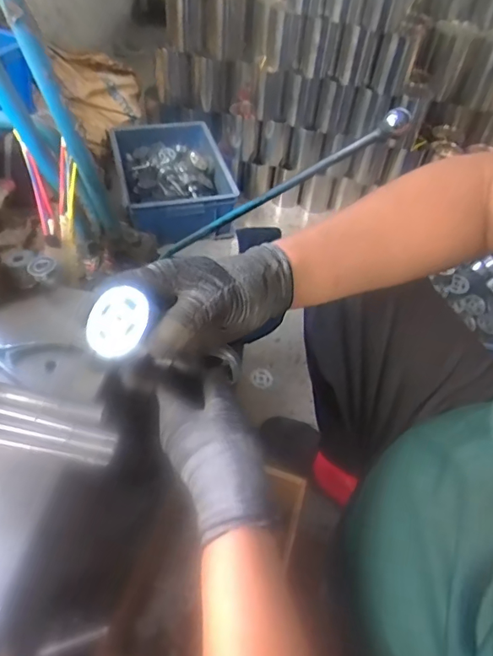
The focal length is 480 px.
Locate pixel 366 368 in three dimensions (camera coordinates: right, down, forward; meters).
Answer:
(0.153, 0.052, 0.608)

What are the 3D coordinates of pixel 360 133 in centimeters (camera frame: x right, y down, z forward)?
(28.5, -48.8, 119.9)

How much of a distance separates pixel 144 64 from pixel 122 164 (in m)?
0.313

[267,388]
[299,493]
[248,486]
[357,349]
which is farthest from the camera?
[267,388]

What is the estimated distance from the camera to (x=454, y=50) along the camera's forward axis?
3.906 ft

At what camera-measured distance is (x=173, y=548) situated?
2.460ft

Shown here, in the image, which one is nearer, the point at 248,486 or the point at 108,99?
the point at 248,486

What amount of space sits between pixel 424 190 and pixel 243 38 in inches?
43.34

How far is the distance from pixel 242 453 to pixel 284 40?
1.051 m

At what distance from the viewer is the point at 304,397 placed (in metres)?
0.992

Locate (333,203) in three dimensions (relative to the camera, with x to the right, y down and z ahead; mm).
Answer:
(251, -362, 1389)

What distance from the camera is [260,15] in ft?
4.034

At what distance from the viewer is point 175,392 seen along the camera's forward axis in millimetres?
404

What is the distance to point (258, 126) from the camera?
50.26 inches

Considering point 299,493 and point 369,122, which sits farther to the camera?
point 369,122

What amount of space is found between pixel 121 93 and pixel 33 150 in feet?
3.025

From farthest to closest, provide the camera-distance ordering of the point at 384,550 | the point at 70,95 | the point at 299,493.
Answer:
the point at 70,95 > the point at 299,493 > the point at 384,550

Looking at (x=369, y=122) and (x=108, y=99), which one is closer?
(x=369, y=122)

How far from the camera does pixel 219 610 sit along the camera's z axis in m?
0.329

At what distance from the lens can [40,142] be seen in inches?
24.88

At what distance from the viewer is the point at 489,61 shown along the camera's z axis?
3.883 feet

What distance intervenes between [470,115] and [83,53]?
1069mm

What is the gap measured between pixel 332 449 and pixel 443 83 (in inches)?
39.34
